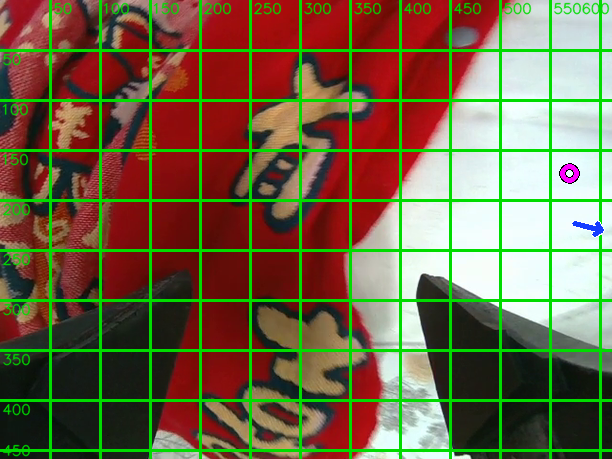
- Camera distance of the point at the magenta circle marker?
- 0.175 meters
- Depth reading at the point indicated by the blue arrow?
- 0.174 meters
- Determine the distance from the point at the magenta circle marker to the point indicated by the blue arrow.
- 0.028 meters
